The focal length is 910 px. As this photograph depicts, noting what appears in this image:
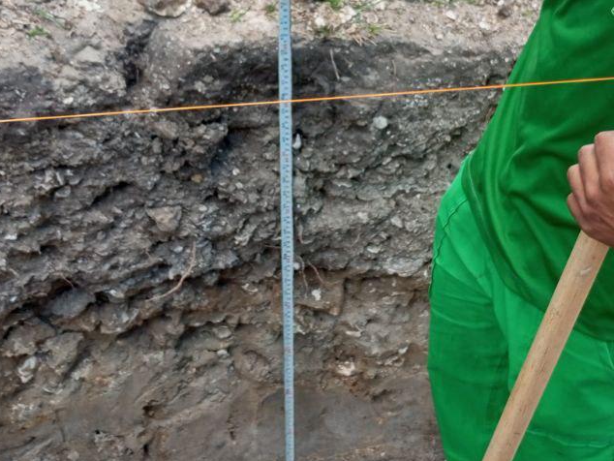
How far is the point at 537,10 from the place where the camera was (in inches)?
112

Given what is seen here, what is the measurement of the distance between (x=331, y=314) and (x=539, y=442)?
3.62ft

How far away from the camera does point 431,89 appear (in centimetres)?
268

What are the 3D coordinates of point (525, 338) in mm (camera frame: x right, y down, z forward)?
(489, 240, 2045)

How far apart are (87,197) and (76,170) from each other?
9cm

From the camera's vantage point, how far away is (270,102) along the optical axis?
98.9 inches

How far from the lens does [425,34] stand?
2656mm

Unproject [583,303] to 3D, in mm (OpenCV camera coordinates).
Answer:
(534, 140, 1755)

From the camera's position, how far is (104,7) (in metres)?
2.55

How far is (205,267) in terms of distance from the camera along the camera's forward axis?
9.25 feet

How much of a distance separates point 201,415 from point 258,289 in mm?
516

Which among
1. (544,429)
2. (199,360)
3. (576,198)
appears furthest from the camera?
(199,360)

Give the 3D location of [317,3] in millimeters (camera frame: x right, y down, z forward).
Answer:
(30, -666, 2635)

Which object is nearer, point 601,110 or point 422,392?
point 601,110

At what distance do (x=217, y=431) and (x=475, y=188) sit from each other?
148cm

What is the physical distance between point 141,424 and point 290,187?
3.34 ft

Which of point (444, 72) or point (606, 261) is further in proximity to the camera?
point (444, 72)

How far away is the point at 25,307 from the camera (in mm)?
2781

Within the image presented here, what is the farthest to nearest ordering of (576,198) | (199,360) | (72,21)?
(199,360), (72,21), (576,198)

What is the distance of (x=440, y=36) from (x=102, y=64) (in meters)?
0.98

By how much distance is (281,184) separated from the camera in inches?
105

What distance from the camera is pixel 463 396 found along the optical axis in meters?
2.38
